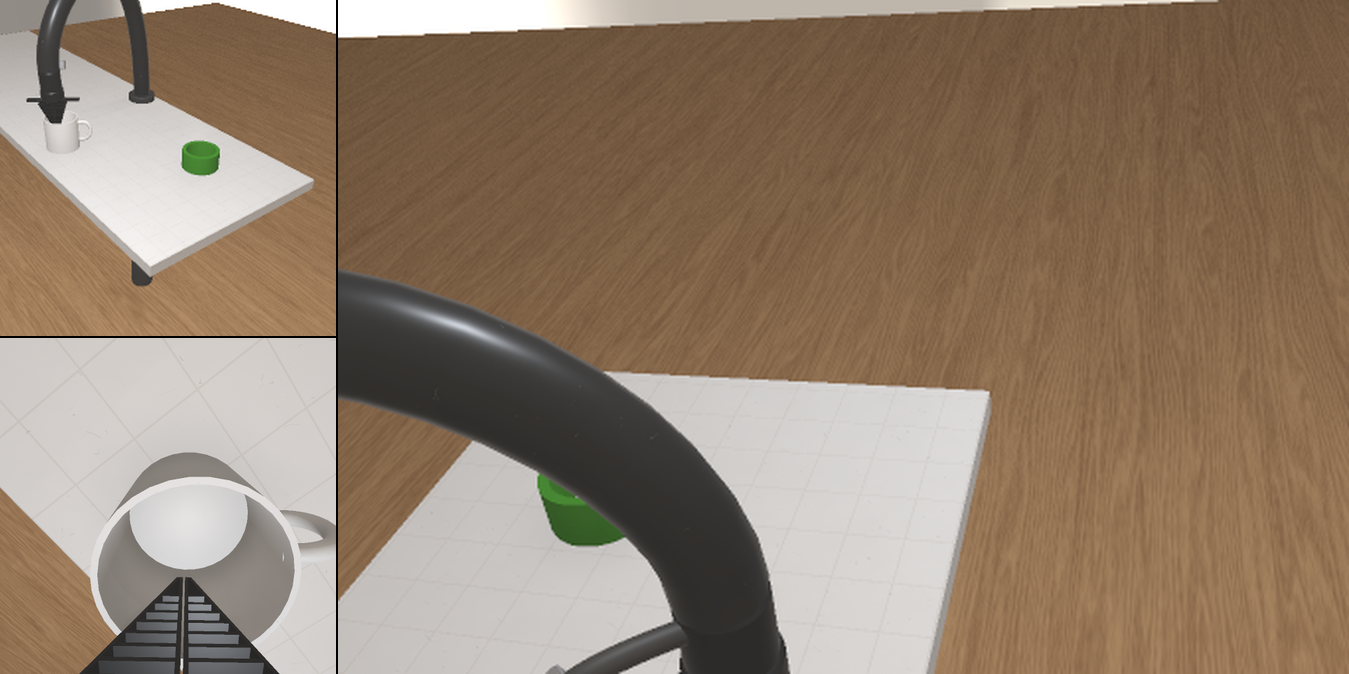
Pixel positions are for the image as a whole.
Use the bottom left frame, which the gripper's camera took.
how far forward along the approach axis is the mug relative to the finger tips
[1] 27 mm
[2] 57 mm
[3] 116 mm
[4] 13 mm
2

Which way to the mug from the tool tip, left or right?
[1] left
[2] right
2

